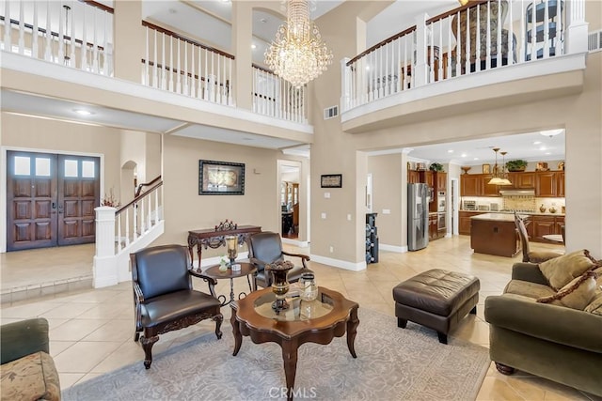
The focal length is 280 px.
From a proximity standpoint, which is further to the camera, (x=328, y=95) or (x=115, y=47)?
(x=328, y=95)

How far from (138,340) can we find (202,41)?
687 centimetres

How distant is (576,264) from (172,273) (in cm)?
402

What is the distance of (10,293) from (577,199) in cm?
734

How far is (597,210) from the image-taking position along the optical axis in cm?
320

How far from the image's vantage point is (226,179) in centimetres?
631

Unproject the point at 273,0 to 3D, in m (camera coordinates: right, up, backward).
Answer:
(-0.53, 3.86, -5.34)

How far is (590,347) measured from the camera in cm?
192

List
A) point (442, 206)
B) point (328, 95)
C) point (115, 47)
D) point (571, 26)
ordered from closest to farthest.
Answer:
point (571, 26), point (115, 47), point (328, 95), point (442, 206)

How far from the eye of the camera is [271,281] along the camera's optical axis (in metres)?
3.42

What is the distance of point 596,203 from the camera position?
320 centimetres

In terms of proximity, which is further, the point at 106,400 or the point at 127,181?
the point at 127,181

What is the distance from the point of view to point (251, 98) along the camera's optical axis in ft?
16.7

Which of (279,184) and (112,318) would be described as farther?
(279,184)

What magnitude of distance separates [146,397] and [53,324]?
6.57ft

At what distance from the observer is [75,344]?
2.79 m

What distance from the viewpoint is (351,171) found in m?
5.66

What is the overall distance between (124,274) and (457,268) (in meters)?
6.34

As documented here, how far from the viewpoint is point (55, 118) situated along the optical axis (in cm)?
428

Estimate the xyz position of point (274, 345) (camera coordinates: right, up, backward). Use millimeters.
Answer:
(-268, -1449, -2777)

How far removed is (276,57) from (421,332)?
12.3ft

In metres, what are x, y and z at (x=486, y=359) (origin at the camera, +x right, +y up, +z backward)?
(1.71, -1.46, -2.55)

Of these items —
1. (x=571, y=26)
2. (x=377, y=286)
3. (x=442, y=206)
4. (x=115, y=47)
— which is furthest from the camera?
(x=442, y=206)
